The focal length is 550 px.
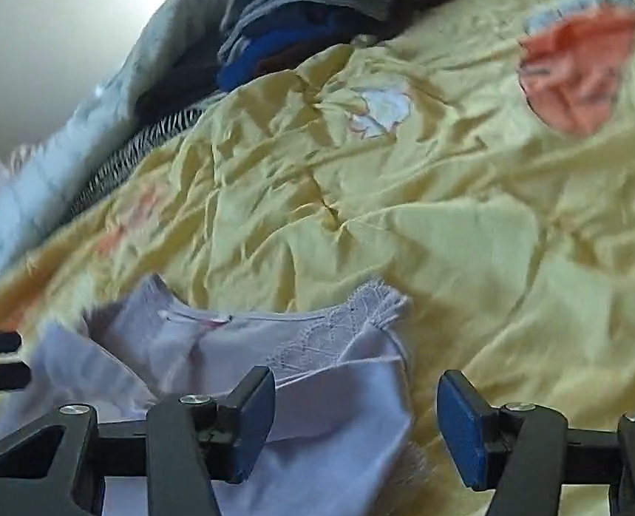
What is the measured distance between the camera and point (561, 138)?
0.24 meters

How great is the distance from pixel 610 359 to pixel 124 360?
0.879 ft

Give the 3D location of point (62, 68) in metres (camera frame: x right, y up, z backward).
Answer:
(-0.928, 0.675, -1.759)

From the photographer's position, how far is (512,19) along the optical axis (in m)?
0.39

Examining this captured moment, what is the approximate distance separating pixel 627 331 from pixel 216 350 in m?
0.18

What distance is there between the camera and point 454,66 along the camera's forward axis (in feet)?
1.22

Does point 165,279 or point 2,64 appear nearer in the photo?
point 165,279

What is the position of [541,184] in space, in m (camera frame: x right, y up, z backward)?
(0.100, 0.033, -0.231)

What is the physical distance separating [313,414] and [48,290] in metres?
0.43

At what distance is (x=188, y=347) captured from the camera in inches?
10.80

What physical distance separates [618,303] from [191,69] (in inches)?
28.50

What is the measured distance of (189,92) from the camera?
77.8 centimetres

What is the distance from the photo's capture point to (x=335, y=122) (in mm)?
404

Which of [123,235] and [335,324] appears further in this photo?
[123,235]

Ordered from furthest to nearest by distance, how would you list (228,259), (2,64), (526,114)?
(2,64) → (228,259) → (526,114)

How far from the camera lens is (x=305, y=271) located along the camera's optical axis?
11.04 inches

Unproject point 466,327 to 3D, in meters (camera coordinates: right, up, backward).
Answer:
(0.056, -0.026, -0.202)

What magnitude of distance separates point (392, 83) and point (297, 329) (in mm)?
236

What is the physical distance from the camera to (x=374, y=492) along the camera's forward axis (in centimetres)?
15.2

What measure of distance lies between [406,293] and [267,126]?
27.0cm

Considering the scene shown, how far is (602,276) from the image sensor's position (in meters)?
0.18

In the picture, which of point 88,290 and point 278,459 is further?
point 88,290

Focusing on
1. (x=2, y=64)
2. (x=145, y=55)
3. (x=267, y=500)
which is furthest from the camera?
(x=2, y=64)
